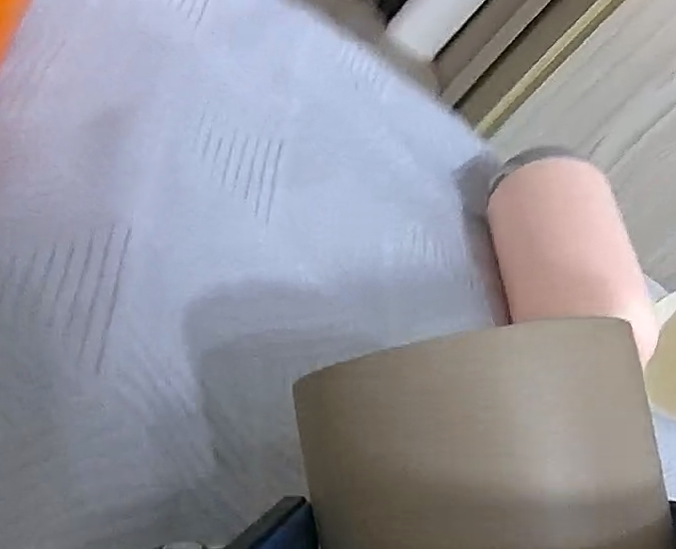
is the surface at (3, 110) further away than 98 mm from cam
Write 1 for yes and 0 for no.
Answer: 1
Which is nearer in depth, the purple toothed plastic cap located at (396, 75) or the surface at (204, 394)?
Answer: Purple toothed plastic cap not found
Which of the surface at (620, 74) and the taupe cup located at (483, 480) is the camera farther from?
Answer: The surface at (620, 74)
